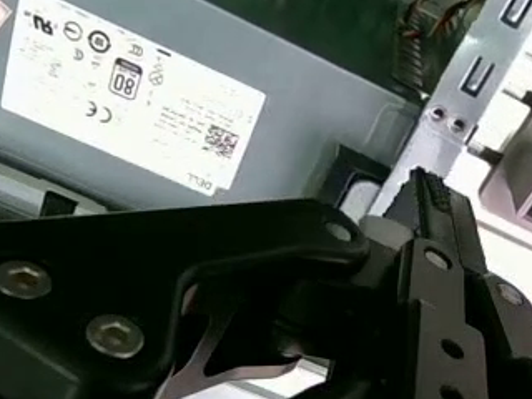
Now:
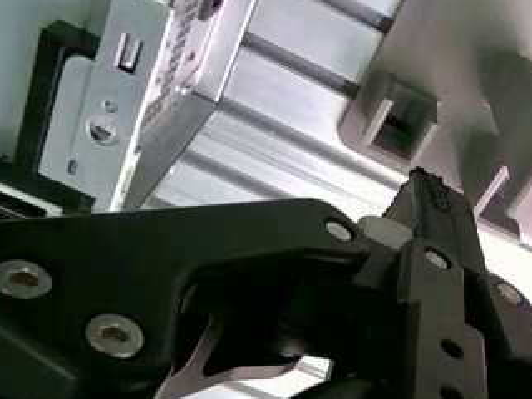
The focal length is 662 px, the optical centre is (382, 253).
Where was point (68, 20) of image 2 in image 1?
[349, 146]
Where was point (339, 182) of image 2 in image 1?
hidden
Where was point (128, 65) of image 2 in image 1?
hidden
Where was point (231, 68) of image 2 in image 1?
hidden
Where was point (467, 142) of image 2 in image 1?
out of view
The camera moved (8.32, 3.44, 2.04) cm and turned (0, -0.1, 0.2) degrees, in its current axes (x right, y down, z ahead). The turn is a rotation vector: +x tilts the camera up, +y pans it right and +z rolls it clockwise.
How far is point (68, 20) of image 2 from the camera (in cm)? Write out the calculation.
In image 1: (349, 146)
Lens distortion: small
Without the rotation = (349, 146) rotated by (0, 0.1, -0.2) degrees = (350, 146)
Disparity in x = 350 − 68 = 282 px
Pixels from centre = 350 − 382 = -32 px
Depth = (focal length × move right − pixels from centre × move ahead) / disparity = (662 × 8.32 − (-32) × 2.04) / 282 = (5507.84 − (-65.28)) / 282 = 5573.12 / 282 = 19.8 cm
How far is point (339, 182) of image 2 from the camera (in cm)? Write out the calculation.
In image 1: hidden, so can't triangulate
Estimated depth ≈ 39.4 cm
